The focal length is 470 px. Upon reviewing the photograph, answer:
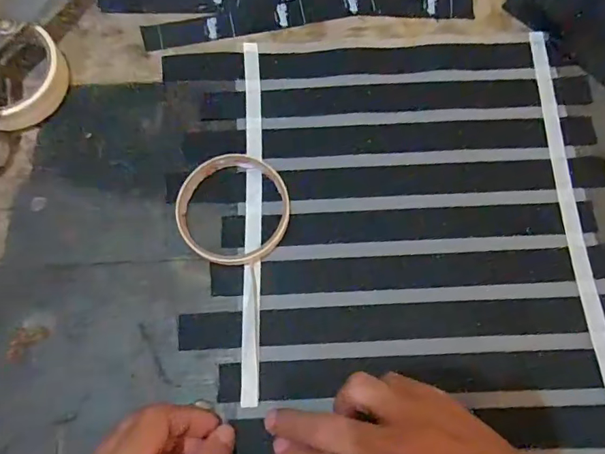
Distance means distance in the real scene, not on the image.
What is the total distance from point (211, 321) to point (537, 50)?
1.140 feet

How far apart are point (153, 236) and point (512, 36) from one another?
342 mm

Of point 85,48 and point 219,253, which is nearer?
point 219,253

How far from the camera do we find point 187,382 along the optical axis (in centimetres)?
31.9

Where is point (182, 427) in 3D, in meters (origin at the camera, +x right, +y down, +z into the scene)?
(-0.073, 0.122, 0.286)

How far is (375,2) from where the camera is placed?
41.4 centimetres

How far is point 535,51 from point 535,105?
0.051 metres

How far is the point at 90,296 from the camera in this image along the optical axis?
339 mm

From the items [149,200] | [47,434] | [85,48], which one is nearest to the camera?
[47,434]

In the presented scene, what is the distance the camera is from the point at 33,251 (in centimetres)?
35.3

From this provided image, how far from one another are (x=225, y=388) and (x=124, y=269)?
0.113 m

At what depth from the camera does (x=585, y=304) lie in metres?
0.333

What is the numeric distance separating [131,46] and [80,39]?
44 mm

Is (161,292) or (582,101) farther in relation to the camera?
(582,101)

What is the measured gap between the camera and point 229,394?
319mm

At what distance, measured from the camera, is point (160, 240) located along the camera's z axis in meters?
0.353

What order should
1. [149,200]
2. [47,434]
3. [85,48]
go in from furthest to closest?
[85,48] → [149,200] → [47,434]

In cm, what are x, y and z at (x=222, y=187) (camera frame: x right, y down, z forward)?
(-6.3, -3.1, 36.8)

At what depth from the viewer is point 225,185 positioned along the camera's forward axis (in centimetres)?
36.9

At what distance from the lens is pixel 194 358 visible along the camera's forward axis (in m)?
0.327

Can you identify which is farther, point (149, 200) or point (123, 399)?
point (149, 200)

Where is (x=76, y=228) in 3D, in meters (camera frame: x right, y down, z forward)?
(-0.171, 0.001, 0.357)

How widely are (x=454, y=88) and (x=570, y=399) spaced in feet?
0.823
